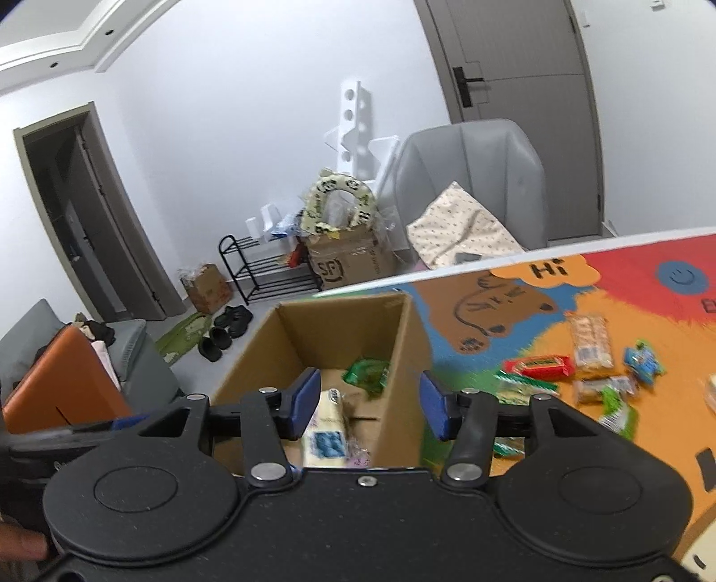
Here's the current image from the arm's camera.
Input: Which is closer to where the photo was taken from, the blue packet seen at (645, 361) or point (345, 169)? Format: JSON
Output: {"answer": "blue packet seen at (645, 361)"}
Input: Is it the box seen at (403, 340) or point (390, 318) that's closer to the camera? Format: JSON
Output: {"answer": "box seen at (403, 340)"}
Input: Report the depth value at the red bar seen at (539, 366). In cm, please. Format: JSON
Output: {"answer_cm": 28.2}
Input: Find the distance between the cracker pack seen at (591, 340) and the camera. In cm, please. Format: JSON
Output: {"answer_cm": 27.4}
Input: Which is at a greater distance from the camera, point (112, 345) or point (443, 74)? Format: JSON
Output: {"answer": "point (443, 74)"}
Input: What distance separates point (228, 540) from the camera in cm? Format: JSON
Output: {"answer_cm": 3.8}
Input: distance from camera to point (388, 49) in cm? Format: JSON
Output: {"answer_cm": 140.3}
